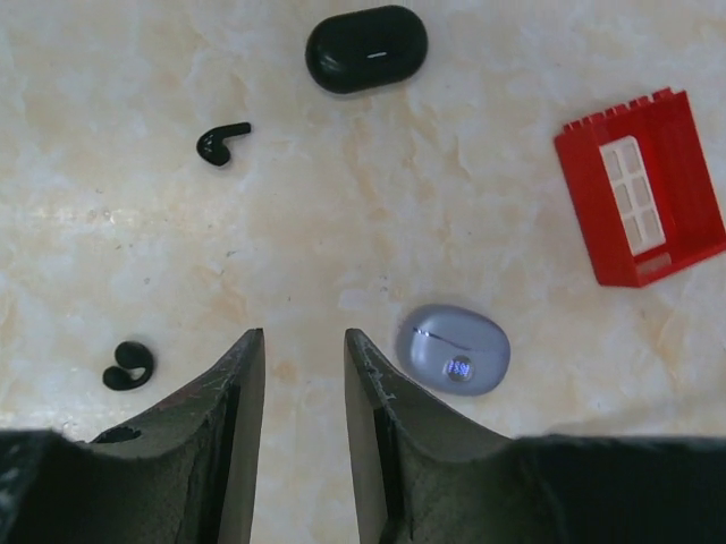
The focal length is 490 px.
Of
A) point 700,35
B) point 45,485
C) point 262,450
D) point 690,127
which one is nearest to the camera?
point 45,485

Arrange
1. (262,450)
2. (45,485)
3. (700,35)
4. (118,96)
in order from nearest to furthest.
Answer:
(45,485)
(118,96)
(262,450)
(700,35)

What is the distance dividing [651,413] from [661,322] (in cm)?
5.9

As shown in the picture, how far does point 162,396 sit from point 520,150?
0.250m

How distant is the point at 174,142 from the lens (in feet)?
0.826

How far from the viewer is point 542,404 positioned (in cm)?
31.3

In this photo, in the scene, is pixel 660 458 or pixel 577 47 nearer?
pixel 660 458

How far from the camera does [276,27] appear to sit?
263 millimetres

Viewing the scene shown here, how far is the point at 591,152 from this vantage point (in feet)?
0.930

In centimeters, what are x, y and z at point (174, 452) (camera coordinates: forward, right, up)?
(5.9, -2.4, -2.3)

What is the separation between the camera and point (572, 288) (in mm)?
315

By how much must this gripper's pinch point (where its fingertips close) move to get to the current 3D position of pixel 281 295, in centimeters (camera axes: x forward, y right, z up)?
(12.2, -2.8, 0.9)

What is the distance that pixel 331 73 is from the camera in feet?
0.831

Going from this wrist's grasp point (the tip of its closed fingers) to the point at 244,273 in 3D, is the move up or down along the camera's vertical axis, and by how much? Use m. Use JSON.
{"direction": "up", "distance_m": 0.021}

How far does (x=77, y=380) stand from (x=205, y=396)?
7.76 inches

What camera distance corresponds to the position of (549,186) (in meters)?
0.309

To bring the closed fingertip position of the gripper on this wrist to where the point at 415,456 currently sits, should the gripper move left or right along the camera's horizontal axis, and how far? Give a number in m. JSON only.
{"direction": "right", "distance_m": 0.024}

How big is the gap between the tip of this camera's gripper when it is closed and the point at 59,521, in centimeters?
11.4

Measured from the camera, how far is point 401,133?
0.284 m

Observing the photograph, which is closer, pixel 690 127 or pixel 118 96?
pixel 118 96

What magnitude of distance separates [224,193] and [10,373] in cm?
14.4

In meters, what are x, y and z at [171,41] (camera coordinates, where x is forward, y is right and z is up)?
(0.250, -0.101, 0.122)

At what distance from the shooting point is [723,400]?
348 millimetres

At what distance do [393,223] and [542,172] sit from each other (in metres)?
0.100

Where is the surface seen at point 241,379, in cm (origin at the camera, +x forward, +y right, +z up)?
(10.0, -2.6, -2.2)
